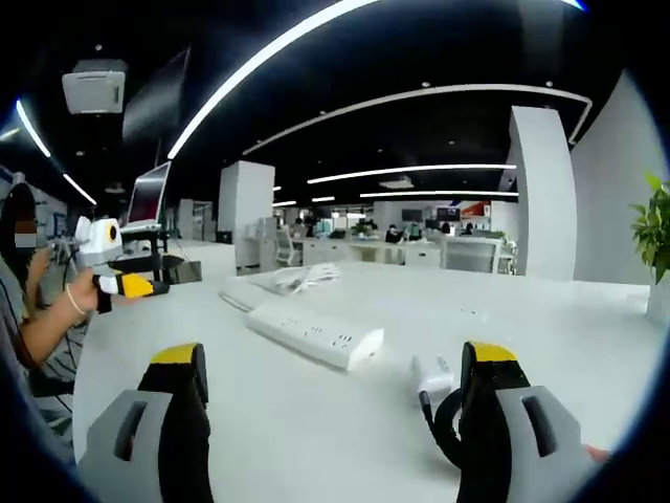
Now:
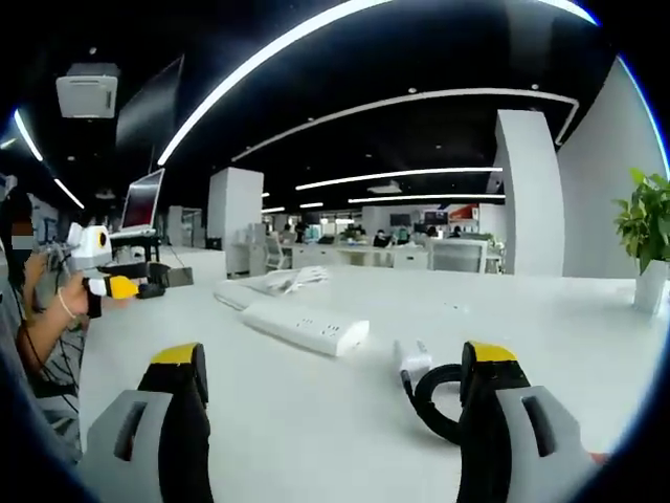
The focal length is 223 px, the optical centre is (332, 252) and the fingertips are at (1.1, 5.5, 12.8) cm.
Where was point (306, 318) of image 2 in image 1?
[315, 326]
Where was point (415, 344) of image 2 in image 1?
[435, 361]
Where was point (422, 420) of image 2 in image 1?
[441, 449]
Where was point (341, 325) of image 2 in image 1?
[354, 335]
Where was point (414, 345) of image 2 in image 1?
[434, 362]
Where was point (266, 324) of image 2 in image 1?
[273, 330]
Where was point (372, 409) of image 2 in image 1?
[385, 433]
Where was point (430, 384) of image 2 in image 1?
[452, 408]
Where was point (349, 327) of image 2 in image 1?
[362, 338]
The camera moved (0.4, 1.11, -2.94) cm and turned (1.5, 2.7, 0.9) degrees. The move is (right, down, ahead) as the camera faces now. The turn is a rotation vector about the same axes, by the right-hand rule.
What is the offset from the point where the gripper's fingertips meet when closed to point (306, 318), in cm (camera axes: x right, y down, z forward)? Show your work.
In image 1: (315, 326)
Lens distortion: small
Without the rotation = (315, 326) rotated by (-1.5, -2.7, -0.9) degrees = (305, 333)
Parallax in y = 333 - 318 = 15 px
Pixels from centre = 333 - 252 = 81 px
Depth = (focal length * move down - pixels from centre * move ahead) / parallax = (223 * 1.11 - 81 * (-2.94)) / 15 = (247.53 - (-238.14)) / 15 = 485.67 / 15 = 32.4 cm
Right of the camera ~ -4.0 cm
Down from the camera ~ 10.0 cm
Offset = (right, down, depth) - fingertips = (-4.0, 10.0, 32.4) - (1.1, 5.5, 12.8) = (-5.1, 4.5, 19.6) cm
Is that point where the fingertips would close? no
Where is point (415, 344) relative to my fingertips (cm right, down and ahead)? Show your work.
In image 1: (435, 361)
Lens distortion: too large to triangulate
Estimated depth ~ 21.5 cm
Right of the camera ~ 8.9 cm
Down from the camera ~ 10.0 cm
Offset = (right, down, depth) - fingertips = (8.9, 10.0, 21.5) - (1.1, 5.5, 12.8) = (7.8, 4.5, 8.7) cm
Is that point where the fingertips would close? no
